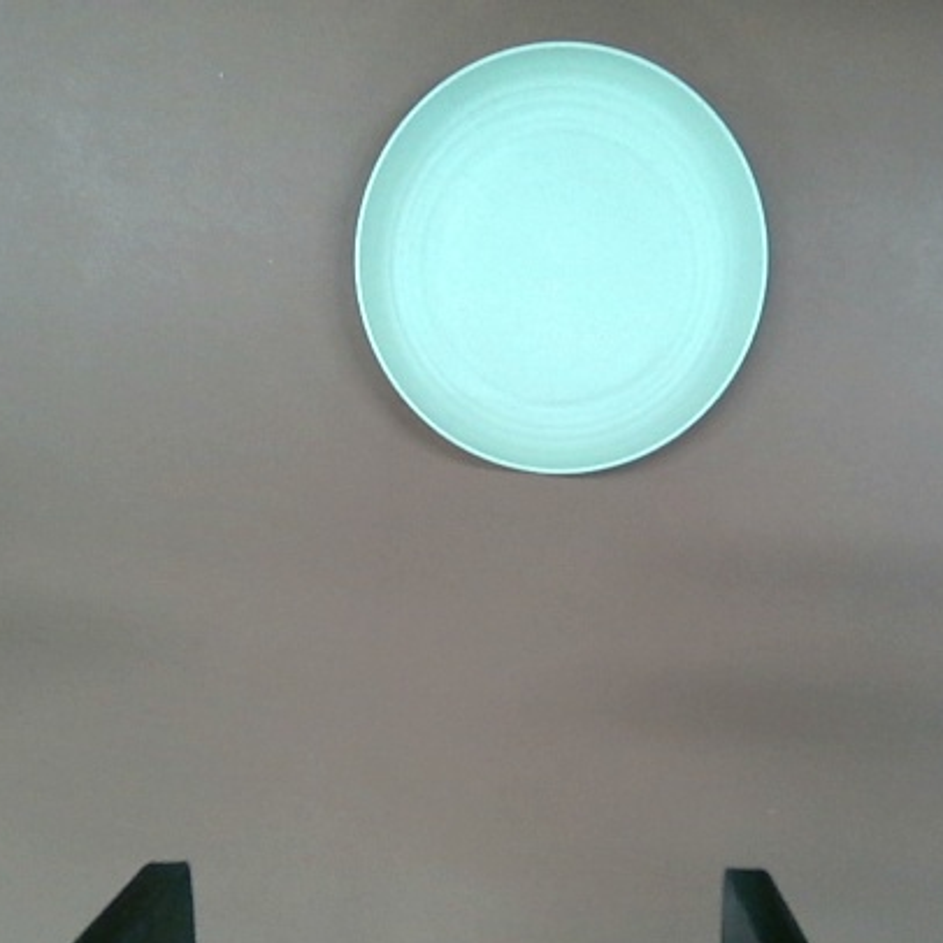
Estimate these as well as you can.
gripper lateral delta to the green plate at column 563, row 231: Right by 3 cm.
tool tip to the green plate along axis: 36 cm.
